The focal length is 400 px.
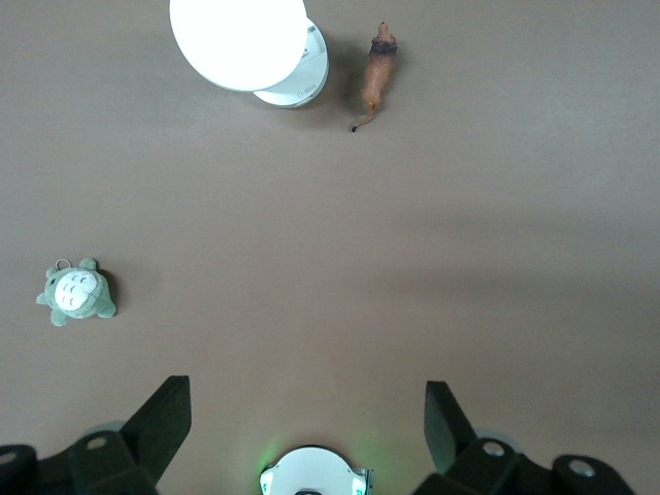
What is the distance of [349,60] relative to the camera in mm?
549

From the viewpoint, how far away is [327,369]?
2.176 ft

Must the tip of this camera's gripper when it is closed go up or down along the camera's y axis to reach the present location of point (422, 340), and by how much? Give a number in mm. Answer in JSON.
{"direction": "down", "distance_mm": 81}

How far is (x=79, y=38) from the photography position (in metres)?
0.554

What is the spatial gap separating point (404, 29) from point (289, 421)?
0.638 meters

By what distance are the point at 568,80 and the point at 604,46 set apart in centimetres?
5.9

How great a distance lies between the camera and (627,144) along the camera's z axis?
0.561 m

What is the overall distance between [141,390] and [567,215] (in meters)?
0.747

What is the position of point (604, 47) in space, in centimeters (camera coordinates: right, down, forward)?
(36.5, -27.4, 53.3)

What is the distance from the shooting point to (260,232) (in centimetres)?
61.1

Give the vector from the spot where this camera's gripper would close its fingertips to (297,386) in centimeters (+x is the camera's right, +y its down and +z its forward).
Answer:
(-5.0, 16.4, 50.9)

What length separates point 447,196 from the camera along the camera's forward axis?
587mm

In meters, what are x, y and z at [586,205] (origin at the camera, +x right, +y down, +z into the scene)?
(0.372, -0.068, 0.583)

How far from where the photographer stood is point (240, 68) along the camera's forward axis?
13.75 inches

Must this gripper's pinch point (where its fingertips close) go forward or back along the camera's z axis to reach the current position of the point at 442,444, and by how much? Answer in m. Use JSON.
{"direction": "back", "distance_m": 0.039}

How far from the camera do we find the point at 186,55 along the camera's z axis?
0.336 meters

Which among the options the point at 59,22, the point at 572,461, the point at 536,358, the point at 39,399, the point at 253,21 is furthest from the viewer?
the point at 39,399

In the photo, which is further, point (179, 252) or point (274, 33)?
point (179, 252)

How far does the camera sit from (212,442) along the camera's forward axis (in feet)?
2.325

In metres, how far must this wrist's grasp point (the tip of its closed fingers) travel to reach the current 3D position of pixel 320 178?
0.457

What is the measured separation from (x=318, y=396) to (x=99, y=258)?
0.421 m

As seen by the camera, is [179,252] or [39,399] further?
[39,399]

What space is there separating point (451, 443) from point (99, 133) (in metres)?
0.646

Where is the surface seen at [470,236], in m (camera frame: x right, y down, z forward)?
(0.207, -0.023, 0.601)

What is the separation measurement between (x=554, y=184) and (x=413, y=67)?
0.264 metres

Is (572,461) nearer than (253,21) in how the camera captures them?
Yes

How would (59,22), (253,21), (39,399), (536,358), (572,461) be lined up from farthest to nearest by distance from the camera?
1. (39,399)
2. (536,358)
3. (59,22)
4. (253,21)
5. (572,461)
